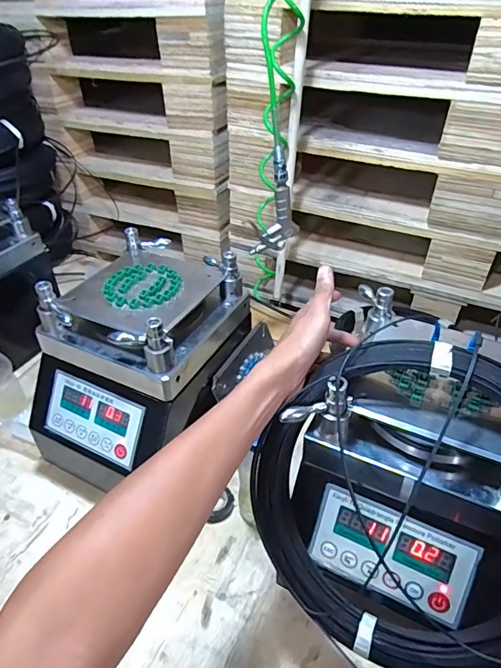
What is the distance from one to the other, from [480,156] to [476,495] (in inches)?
24.80

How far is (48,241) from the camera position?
3.864 ft

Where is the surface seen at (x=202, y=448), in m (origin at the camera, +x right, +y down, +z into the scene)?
(-0.038, 0.090, 0.357)

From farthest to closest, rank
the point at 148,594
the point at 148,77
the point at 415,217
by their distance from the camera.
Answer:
the point at 148,77 > the point at 415,217 > the point at 148,594

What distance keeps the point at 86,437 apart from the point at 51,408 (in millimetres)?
67

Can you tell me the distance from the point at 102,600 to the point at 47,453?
45.7 centimetres

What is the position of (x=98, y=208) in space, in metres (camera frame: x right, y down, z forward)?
(-0.452, -0.373, 1.347)

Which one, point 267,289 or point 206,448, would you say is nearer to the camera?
point 206,448

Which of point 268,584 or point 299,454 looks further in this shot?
point 268,584

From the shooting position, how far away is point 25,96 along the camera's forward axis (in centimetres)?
105.9

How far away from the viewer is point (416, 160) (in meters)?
0.837

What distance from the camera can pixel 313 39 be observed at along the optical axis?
4.339 ft

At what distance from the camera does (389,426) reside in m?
0.439

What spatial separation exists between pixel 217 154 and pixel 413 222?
46.7 centimetres

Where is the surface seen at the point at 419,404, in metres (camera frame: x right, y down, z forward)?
(0.166, 0.069, 0.445)

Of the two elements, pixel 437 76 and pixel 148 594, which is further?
pixel 437 76

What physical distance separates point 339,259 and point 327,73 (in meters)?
0.372

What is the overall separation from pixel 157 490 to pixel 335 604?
23.9cm

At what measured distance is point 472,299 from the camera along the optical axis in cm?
93.2

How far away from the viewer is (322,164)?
46.48 inches

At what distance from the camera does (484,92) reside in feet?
2.406

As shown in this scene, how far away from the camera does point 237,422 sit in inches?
15.15

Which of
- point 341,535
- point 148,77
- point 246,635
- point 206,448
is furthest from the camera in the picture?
point 148,77
